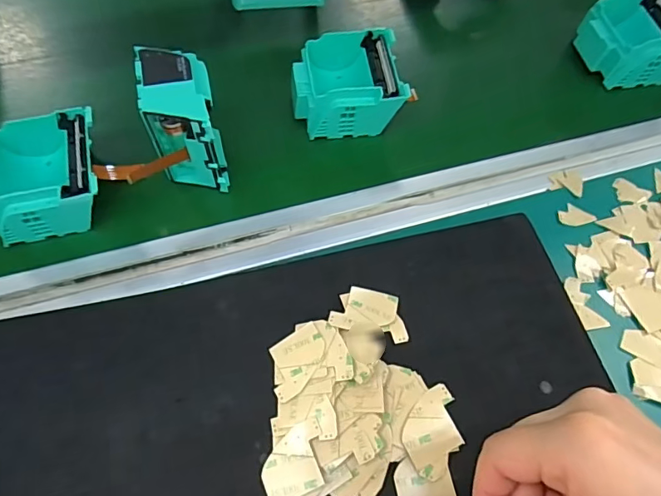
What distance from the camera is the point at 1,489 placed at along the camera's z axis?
0.782 ft

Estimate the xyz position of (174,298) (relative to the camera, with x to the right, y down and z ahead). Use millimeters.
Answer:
(-94, 30, 288)

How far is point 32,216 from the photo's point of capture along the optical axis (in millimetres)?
296

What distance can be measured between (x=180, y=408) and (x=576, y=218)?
0.943 ft

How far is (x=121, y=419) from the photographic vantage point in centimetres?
25.8

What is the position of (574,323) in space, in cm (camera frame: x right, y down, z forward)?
(15.0, 4.6, 29.4)

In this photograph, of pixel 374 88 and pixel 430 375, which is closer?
pixel 430 375

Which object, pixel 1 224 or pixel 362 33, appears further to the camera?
pixel 362 33

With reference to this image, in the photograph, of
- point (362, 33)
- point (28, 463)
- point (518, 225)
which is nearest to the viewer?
point (28, 463)

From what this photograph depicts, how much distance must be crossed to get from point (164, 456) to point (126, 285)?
10.5cm

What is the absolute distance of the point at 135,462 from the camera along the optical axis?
248 mm

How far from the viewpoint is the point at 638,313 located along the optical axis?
305 mm

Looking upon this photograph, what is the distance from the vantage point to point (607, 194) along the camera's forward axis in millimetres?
346

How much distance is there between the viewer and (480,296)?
0.297 metres

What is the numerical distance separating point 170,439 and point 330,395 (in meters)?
0.088

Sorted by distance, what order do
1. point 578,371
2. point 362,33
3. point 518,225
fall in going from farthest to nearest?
point 362,33 > point 518,225 > point 578,371

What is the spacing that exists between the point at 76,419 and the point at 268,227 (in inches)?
6.15

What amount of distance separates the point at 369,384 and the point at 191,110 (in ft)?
0.612

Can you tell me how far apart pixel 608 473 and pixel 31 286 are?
12.44 inches

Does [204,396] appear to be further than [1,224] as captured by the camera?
No

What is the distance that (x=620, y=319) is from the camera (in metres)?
0.304

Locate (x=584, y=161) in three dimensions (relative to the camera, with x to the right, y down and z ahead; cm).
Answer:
(19.2, -6.5, 36.1)

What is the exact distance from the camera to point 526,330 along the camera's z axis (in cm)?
28.9
